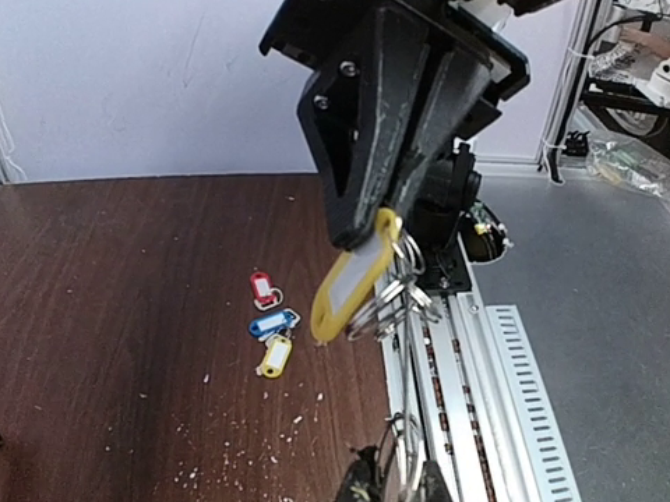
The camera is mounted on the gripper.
What distance is the spot at (x=6, y=13) from the camera at (centimetres)?
56.5 cm
Find the distance between the spot at (x=355, y=412) and the spot at (x=99, y=484). Measure in centimetres.
25.4 cm
Which is at a greater distance from the camera, the spot at (x=281, y=373) or the spot at (x=365, y=232)?
the spot at (x=281, y=373)
Find the distance between the spot at (x=281, y=373) and the spot at (x=6, y=13). Measure in centimetres.
69.7 cm
Find the depth of the spot at (x=99, y=484). Measure in centimetres.
36.1 cm
From this vantage point, how far off is the spot at (x=556, y=419) (centimetres)?
41.1 cm
The spot at (x=365, y=232) and the spot at (x=226, y=476): distance (centimetres)?
33.5 cm
Where along the depth axis is the spot at (x=226, y=476), counting from the camera (centimetres)?
37.8 cm
